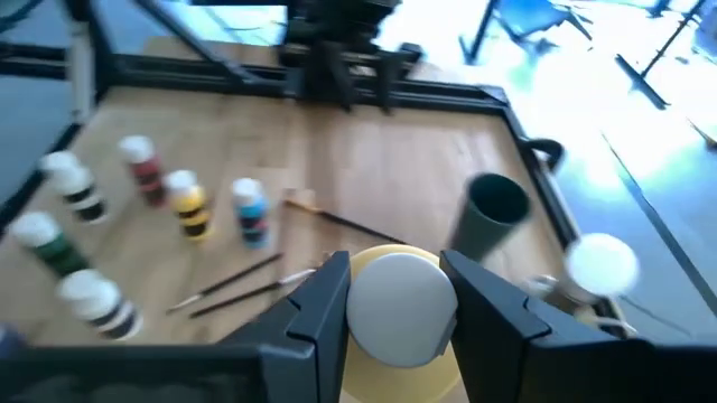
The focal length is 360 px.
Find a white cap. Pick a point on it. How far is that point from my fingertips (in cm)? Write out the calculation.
Where the fingertips would meet: at (401, 262), depth: about 10.9 cm
White cap: at (36, 230), depth: about 33.3 cm
Forward = object depth - fingertip depth = 33.3 - 10.9 = 22.4 cm
Right of the fingertips: about -31.6 cm
Down from the fingertips: about 0.8 cm
Distance = sqrt(forward^2 + right^2 + down^2) = sqrt(22.4^2 + (-31.6)^2 + 0.8^2) = 38.7 cm
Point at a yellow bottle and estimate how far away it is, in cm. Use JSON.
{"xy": [187, 196], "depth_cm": 39.9}
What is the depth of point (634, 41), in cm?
313.7
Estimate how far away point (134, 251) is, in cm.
43.6
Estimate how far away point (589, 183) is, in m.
1.912
